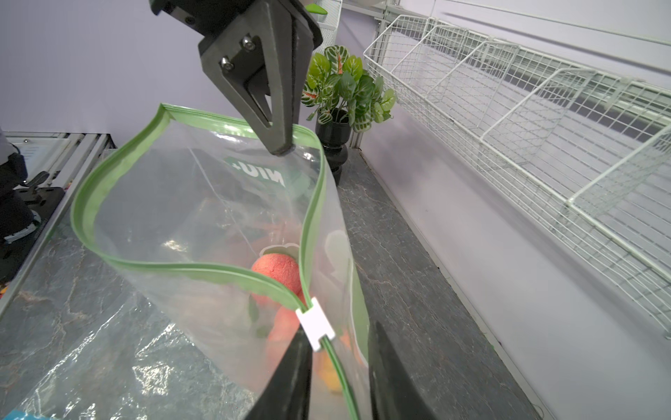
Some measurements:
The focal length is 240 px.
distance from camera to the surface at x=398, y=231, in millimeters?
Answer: In camera coordinates, the surface at x=398, y=231 has a depth of 591 mm.
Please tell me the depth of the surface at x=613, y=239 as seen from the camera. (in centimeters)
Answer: The z-distance from the camera to the surface at x=613, y=239 is 18.7 cm.
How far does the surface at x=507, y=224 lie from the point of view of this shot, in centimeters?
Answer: The depth of the surface at x=507, y=224 is 42.1 cm.
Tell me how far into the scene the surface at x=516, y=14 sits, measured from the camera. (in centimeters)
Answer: The z-distance from the camera to the surface at x=516, y=14 is 37.1 cm.
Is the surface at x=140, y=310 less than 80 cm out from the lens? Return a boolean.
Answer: True
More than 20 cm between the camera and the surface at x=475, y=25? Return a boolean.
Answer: True
